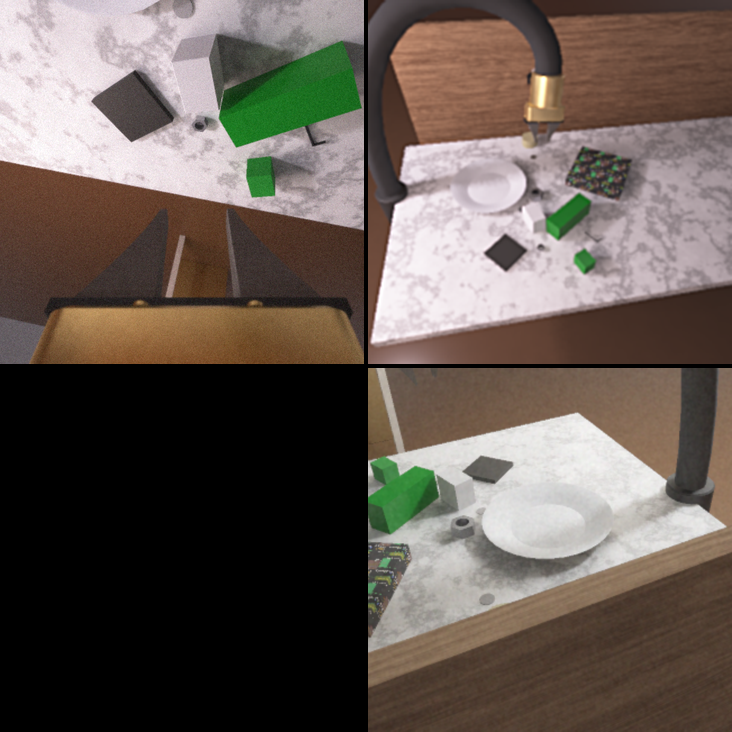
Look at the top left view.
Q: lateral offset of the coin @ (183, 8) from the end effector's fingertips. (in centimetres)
About 1.4 centimeters to the left, I think.

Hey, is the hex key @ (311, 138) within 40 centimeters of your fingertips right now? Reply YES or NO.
YES.

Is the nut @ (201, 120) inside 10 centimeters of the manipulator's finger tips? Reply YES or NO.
NO.

